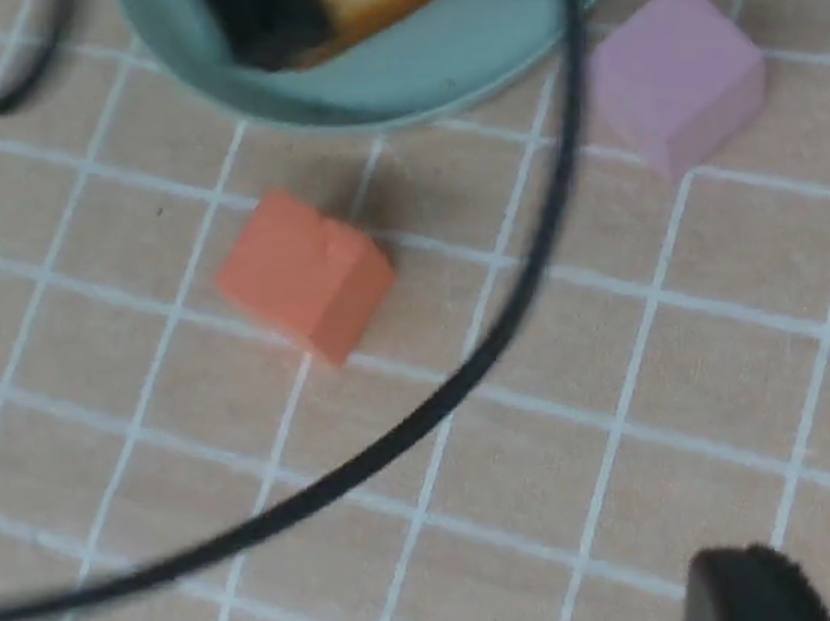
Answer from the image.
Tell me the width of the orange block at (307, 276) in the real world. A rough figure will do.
5 cm
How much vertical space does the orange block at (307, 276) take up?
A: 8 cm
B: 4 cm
B
